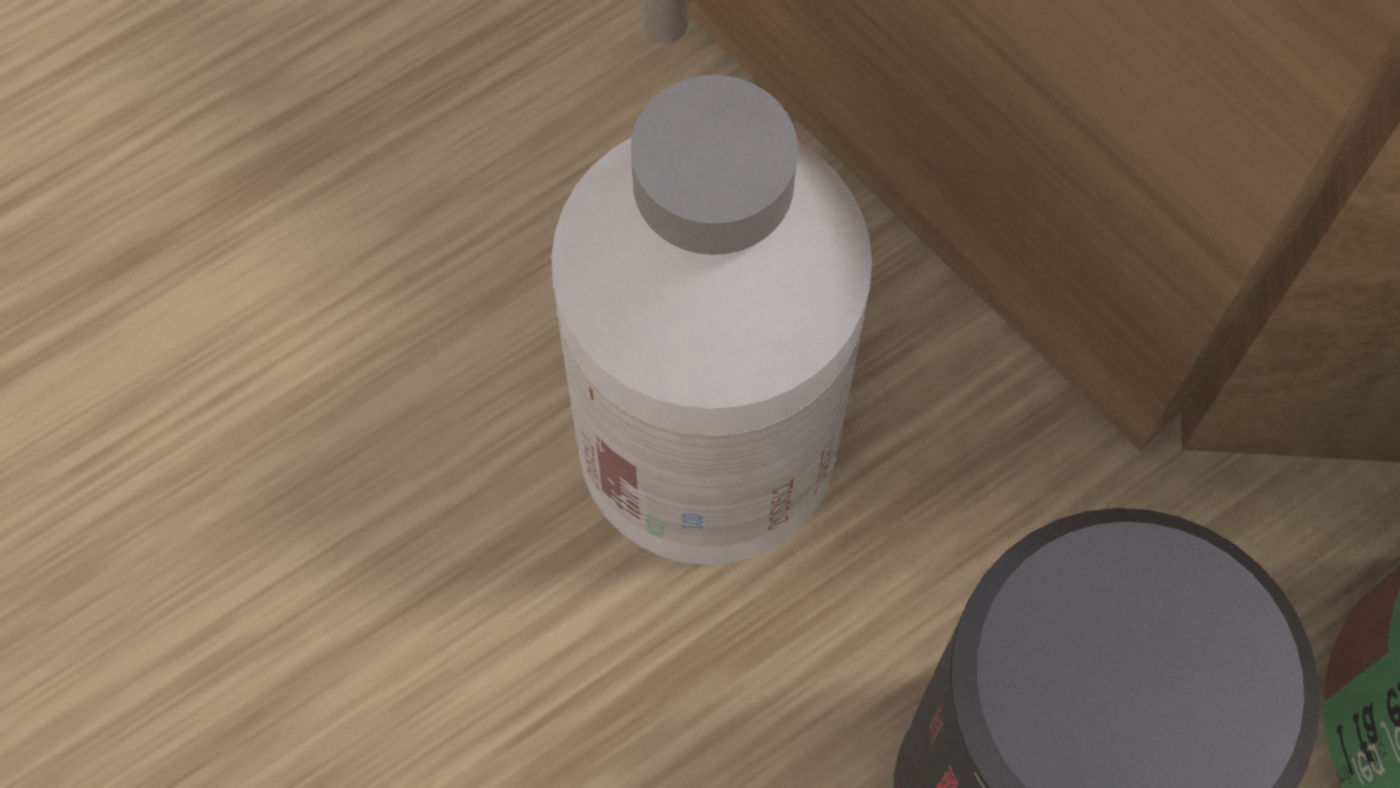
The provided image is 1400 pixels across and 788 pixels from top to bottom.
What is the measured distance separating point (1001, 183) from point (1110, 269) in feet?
0.110

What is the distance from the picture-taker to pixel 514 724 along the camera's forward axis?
480 mm

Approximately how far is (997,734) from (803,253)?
9.7cm

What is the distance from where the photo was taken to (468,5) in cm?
55.2

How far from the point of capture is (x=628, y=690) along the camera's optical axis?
484mm

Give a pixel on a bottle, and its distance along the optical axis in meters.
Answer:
(710, 322), 0.384 meters

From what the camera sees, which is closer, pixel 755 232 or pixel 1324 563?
pixel 755 232

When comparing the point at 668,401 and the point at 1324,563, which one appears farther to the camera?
the point at 1324,563

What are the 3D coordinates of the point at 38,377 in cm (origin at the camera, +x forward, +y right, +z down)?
(51.2, -16.7, -0.4)

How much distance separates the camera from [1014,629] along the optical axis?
0.364 metres

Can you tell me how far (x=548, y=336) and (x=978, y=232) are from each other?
11.1 cm

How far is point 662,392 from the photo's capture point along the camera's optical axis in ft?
1.297

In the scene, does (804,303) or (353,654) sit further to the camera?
(353,654)

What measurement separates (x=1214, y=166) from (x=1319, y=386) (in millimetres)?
95

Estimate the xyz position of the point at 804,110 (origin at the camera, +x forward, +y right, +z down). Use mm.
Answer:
(528, 27, -74)

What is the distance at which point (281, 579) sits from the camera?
19.41 inches

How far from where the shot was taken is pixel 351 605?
49.1 cm

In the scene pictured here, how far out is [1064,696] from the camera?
1.179ft
